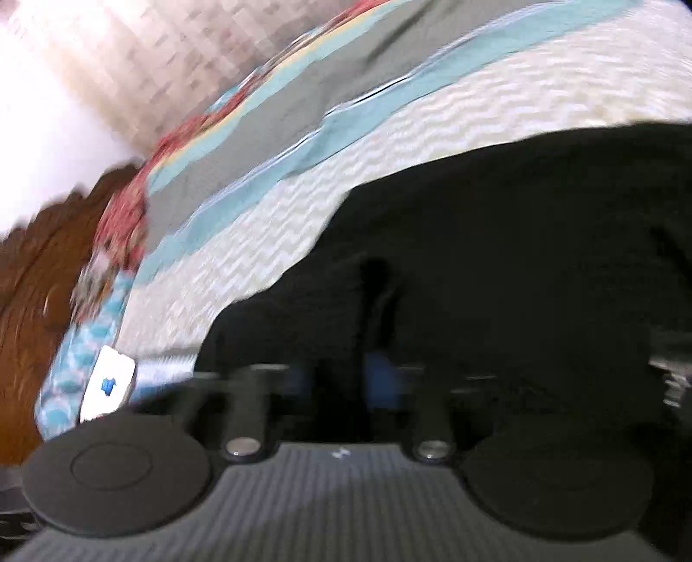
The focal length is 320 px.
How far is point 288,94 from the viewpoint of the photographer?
0.541 metres

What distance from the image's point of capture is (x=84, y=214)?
3.469 feet

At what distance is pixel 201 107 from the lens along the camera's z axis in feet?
4.065

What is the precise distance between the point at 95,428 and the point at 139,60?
168.6 cm

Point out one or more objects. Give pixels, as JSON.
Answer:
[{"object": "wooden headboard", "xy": [39, 268]}, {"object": "phone", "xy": [108, 383]}]

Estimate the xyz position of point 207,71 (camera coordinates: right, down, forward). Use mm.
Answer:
(-583, -907, 1094)

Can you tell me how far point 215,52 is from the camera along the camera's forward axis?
1.021m

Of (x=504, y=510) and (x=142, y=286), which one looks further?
(x=142, y=286)

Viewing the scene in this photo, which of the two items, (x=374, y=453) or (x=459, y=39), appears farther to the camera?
(x=459, y=39)

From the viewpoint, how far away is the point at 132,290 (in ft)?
2.465

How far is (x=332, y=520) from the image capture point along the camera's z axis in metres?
0.041

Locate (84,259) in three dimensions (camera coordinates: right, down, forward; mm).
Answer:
(-1038, -85, 992)

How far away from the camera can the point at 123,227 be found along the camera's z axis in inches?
34.49

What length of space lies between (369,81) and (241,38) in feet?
3.263

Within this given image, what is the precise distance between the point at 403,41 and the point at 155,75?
4.393 feet

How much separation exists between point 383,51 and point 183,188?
1.891 feet

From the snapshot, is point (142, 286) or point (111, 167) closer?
point (142, 286)

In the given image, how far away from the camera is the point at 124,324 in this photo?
628 mm
